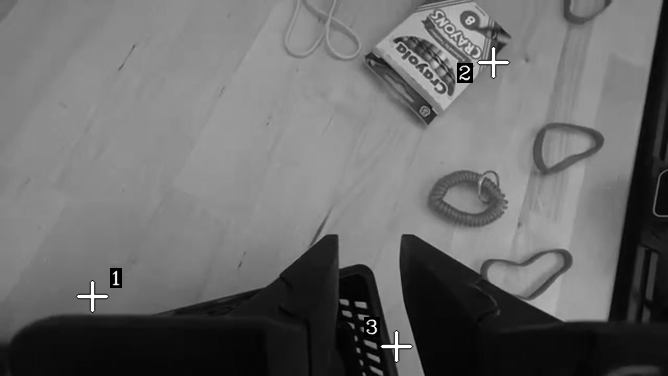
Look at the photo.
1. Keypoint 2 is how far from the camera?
The depth is 28.3 cm.
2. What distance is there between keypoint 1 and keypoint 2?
It comes to 33.3 cm.
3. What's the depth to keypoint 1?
Depth: 19.3 cm.
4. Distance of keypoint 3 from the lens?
The camera is 21.9 cm from keypoint 3.
